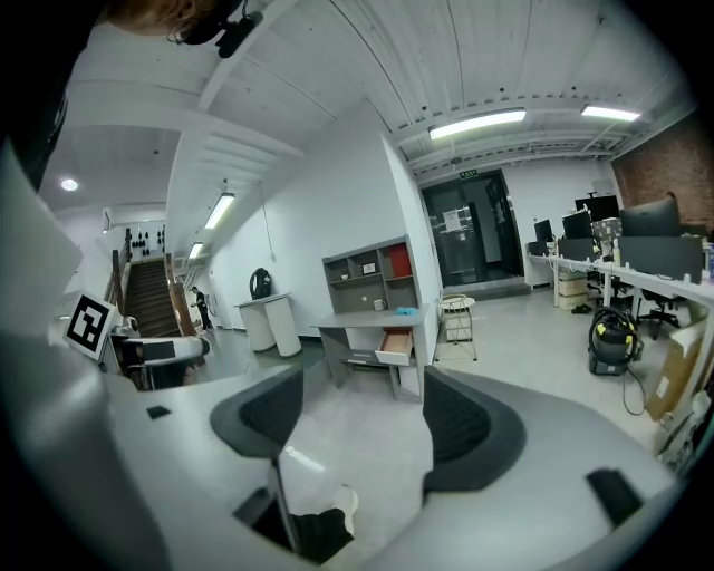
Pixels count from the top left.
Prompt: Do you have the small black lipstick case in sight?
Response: No

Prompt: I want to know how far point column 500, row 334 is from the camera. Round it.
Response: 1.8 metres

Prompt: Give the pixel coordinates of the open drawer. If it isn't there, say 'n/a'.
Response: column 395, row 348

